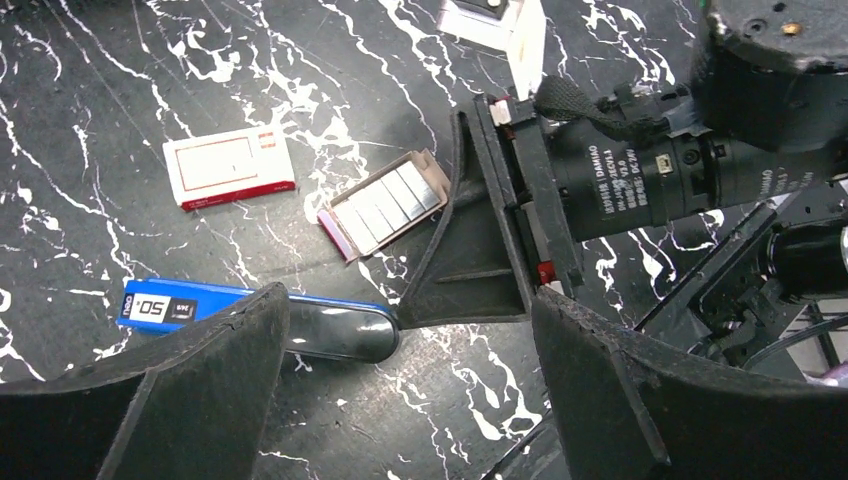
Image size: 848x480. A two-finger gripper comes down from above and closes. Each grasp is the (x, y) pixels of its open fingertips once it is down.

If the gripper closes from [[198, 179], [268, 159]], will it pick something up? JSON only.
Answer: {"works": false, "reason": "too_narrow"}

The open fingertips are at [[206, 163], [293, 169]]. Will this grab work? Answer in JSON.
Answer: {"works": false, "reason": "finger_hits_object"}

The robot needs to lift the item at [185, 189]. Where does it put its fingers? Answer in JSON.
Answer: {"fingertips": [[223, 124], [244, 215]]}

